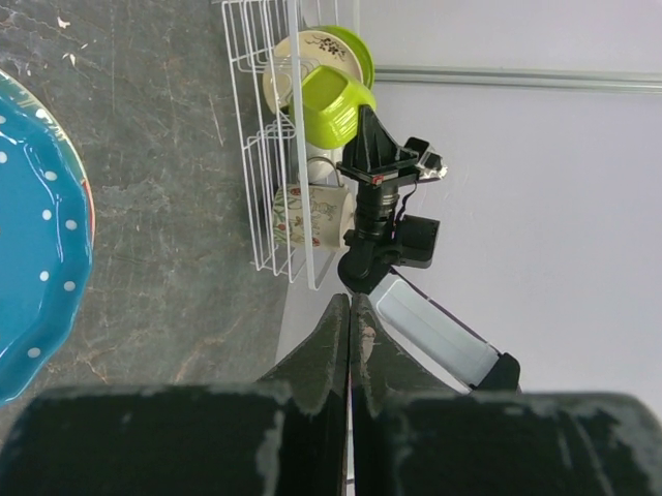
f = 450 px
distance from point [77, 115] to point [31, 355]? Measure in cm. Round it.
19 cm.
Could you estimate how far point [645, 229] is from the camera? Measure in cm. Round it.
80 cm.
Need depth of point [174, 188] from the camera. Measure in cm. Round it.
50 cm.
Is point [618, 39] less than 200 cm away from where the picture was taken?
Yes.
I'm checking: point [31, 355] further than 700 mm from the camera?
No.
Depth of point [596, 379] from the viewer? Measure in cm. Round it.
77 cm.
